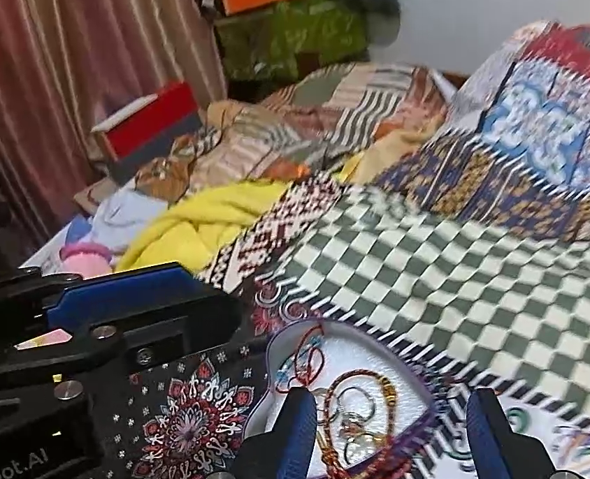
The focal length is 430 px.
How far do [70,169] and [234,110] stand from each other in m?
0.91

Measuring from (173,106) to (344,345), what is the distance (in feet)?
3.41

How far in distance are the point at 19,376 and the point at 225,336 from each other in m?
0.07

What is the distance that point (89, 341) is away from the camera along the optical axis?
0.10m

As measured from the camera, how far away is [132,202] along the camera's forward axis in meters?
0.76

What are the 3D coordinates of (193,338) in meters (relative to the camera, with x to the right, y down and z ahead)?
(-0.033, 0.030, 0.134)

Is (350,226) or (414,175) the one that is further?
(414,175)

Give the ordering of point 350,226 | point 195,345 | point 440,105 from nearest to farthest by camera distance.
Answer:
point 195,345 → point 350,226 → point 440,105

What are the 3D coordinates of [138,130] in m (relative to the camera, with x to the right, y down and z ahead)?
(-0.423, -0.291, 1.073)

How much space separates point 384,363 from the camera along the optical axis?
223mm

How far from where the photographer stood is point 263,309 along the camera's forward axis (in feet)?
0.96

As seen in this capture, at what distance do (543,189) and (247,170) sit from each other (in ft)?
1.66

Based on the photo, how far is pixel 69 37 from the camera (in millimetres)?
1353

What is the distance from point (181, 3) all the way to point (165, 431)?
5.583 ft

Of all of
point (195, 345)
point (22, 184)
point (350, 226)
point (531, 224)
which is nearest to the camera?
point (195, 345)

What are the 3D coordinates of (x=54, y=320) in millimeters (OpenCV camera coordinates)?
(-80, 23, 124)

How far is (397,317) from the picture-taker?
26.6 centimetres

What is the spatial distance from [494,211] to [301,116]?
0.65m

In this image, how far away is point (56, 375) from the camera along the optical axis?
0.09 m

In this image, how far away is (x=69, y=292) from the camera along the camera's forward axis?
0.423ft

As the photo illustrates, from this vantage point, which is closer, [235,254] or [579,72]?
[235,254]

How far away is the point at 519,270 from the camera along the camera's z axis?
25.5 centimetres
